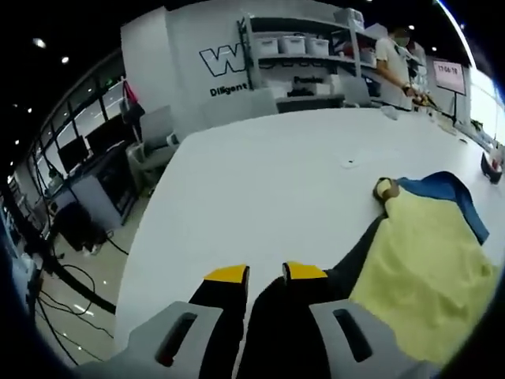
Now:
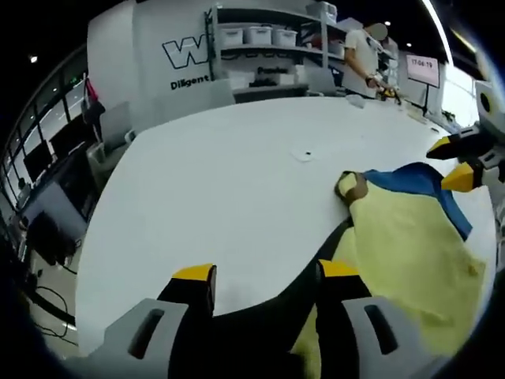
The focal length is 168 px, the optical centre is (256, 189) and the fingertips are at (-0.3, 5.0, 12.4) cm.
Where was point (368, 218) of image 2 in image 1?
[399, 218]
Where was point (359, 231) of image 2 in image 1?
[392, 229]
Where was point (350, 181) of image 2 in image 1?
[385, 184]
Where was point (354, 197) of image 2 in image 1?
[389, 198]
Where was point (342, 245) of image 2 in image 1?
[377, 239]
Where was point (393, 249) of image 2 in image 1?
[420, 245]
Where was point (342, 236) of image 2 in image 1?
[376, 232]
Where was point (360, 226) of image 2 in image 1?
[393, 225]
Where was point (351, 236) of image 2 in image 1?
[385, 232]
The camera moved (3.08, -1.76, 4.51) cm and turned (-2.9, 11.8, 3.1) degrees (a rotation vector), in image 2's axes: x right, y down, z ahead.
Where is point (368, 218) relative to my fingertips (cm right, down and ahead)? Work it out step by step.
In image 1: (399, 218)
Lens distortion: too large to triangulate
Depth by eye ≈ 16.2 cm
Right of the camera ≈ 13.1 cm
Down from the camera ≈ 3.4 cm
Offset = (right, down, depth) − fingertips = (13.1, 3.4, 16.2) − (-0.3, 5.0, 12.4) = (13.4, -1.6, 3.8) cm
Would closing now pinch that exact spot? no
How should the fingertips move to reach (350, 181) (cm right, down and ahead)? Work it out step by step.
In image 1: (385, 184)
Lens distortion: too large to triangulate
Depth by eye ≈ 21.2 cm
Right of the camera ≈ 13.5 cm
Down from the camera ≈ -1.2 cm
Offset = (right, down, depth) − fingertips = (13.5, -1.2, 21.2) − (-0.3, 5.0, 12.4) = (13.8, -6.2, 8.8) cm
Would closing now pinch that exact spot? no
